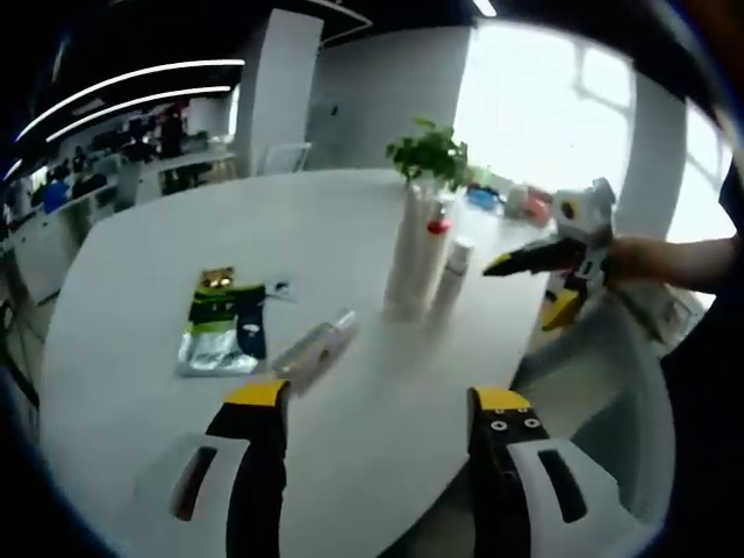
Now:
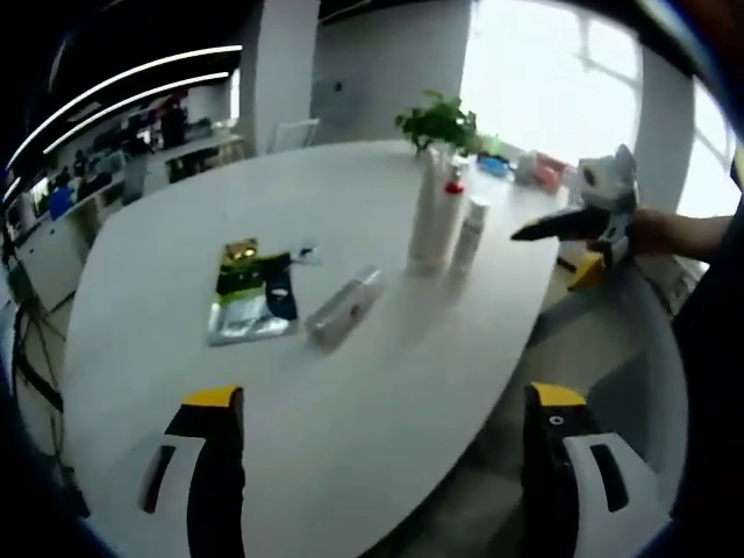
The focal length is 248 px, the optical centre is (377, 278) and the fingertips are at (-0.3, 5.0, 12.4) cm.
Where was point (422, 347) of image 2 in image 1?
[395, 396]
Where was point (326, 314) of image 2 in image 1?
[292, 358]
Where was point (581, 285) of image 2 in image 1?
[557, 324]
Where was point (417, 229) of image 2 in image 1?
[397, 270]
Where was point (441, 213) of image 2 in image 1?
[422, 254]
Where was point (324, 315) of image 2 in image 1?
[291, 359]
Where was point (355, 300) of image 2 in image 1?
[325, 344]
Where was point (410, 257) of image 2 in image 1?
[388, 299]
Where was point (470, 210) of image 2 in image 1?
[453, 252]
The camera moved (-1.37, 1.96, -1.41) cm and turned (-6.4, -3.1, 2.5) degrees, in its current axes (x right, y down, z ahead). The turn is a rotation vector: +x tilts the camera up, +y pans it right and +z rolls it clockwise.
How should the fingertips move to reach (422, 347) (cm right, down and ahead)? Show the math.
Same point in image 1: (395, 396)
Lens distortion: too large to triangulate
Depth by eye ≈ 26.7 cm
Right of the camera ≈ 5.0 cm
Down from the camera ≈ 7.7 cm
Offset = (right, down, depth) - fingertips = (5.0, 7.7, 26.7) - (-0.3, 5.0, 12.4) = (5.3, 2.7, 14.3) cm
Would closing now pinch that exact spot? no
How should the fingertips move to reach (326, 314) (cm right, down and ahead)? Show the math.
Same point in image 1: (292, 358)
Lens distortion: too large to triangulate
Depth by eye ≈ 25.5 cm
Right of the camera ≈ -5.4 cm
Down from the camera ≈ 3.8 cm
Offset = (right, down, depth) - fingertips = (-5.4, 3.8, 25.5) - (-0.3, 5.0, 12.4) = (-5.1, -1.2, 13.1) cm
Would closing now pinch that exact spot? no
